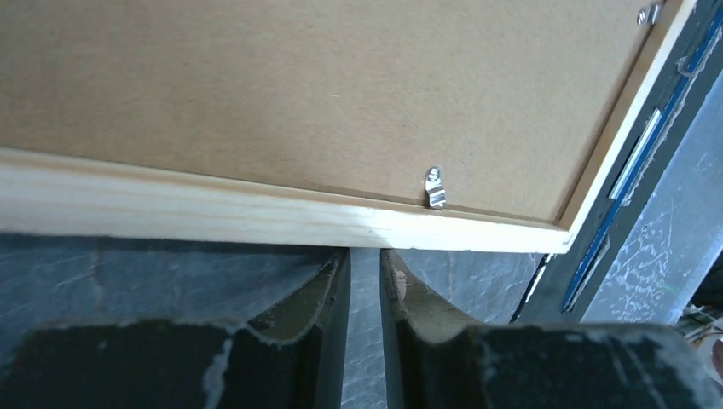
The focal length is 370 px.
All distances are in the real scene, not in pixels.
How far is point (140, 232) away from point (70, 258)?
2.0 cm

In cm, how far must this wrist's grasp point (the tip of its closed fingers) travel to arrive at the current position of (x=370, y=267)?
1.8

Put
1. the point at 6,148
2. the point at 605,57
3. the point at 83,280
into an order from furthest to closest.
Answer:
the point at 605,57 → the point at 83,280 → the point at 6,148

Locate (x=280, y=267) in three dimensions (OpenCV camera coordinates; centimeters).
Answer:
(-3.2, 2.3, 13.8)

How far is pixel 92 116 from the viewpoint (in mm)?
88

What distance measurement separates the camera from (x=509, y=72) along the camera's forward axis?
15.7 cm

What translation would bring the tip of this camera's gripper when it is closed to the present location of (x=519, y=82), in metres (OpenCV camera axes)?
(0.070, -0.073, 0.014)

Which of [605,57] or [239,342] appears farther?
[605,57]

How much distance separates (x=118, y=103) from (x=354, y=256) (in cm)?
9.8

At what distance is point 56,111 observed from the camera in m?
0.084

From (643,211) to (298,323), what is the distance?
352mm

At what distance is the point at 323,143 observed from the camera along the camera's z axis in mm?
124

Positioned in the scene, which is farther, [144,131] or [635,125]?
[635,125]

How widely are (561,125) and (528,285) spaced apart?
4.75 inches

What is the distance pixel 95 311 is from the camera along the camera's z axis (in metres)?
0.107

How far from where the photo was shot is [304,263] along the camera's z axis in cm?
14.3

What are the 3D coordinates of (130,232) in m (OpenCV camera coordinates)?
(-0.064, 0.007, 0.098)

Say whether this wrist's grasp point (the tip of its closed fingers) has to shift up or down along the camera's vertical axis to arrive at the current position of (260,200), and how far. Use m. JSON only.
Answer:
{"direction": "up", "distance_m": 0.020}

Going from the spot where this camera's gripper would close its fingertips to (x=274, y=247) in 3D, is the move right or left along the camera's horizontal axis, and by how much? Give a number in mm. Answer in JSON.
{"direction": "left", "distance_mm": 31}

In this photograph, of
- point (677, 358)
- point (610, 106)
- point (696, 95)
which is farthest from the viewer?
point (696, 95)

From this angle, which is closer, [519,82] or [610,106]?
[519,82]

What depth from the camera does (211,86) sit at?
0.099 metres

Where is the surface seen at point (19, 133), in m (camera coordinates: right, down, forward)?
(-0.079, -0.016, 0.082)

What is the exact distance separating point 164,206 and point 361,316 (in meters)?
0.104

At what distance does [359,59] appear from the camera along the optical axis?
4.69 inches

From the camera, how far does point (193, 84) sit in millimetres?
96

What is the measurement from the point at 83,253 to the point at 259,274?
53mm
